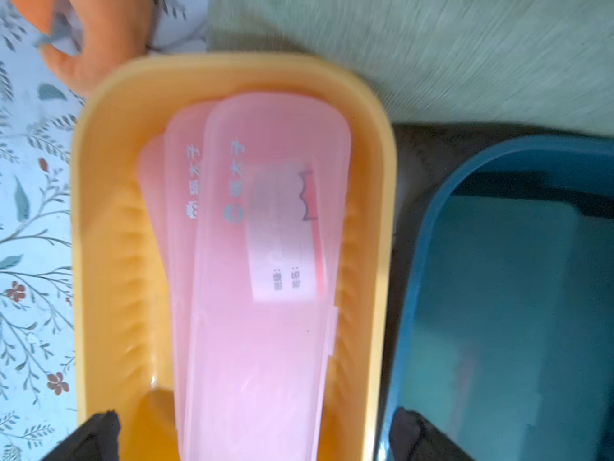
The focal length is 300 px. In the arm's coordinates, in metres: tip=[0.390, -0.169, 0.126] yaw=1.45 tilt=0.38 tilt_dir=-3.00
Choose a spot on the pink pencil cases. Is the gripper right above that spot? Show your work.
Pink pencil cases: at (254, 317)
Going straight down, the gripper lands at: (276, 348)
Offset right in the picture: about -0.011 m
Offset up in the picture: about 0.016 m
Picture right, in the arm's axes = (cos(yaw), sin(yaw)) = (cos(1.45), sin(1.45)) = (0.121, 0.993)
Picture up, in the arm's axes = (-sin(yaw), cos(yaw)) = (-0.993, 0.121)
Move = offset right * picture right + offset up * picture up = -0.011 * (0.121, 0.993) + 0.016 * (-0.993, 0.121) = (-0.017, -0.009) m
Goal = tip + move = (0.390, -0.169) + (-0.017, -0.009) = (0.373, -0.178) m
Distance to move = sqrt((-0.017)^2 + (-0.009)^2) = 0.019 m
Lined up (within 0.02 m)? 0.019 < 0.02, so yes
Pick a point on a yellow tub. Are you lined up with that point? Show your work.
Yellow tub: at (96, 252)
Going straight down, the gripper lands at: (276, 348)
Offset right in the picture: about -0.107 m
Offset up in the picture: about 0.044 m
Picture right, in the arm's axes = (cos(yaw), sin(yaw)) = (cos(1.45), sin(1.45)) = (0.121, 0.993)
Picture up, in the arm's axes = (-sin(yaw), cos(yaw)) = (-0.993, 0.121)
Move = offset right * picture right + offset up * picture up = -0.107 * (0.121, 0.993) + 0.044 * (-0.993, 0.121) = (-0.057, -0.101) m
Goal = tip + move = (0.390, -0.169) + (-0.057, -0.101) = (0.333, -0.270) m
Distance to move = sqrt((-0.057)^2 + (-0.101)^2) = 0.116 m
Lined up (within 0.02 m)? 0.116 >= 0.02, so no
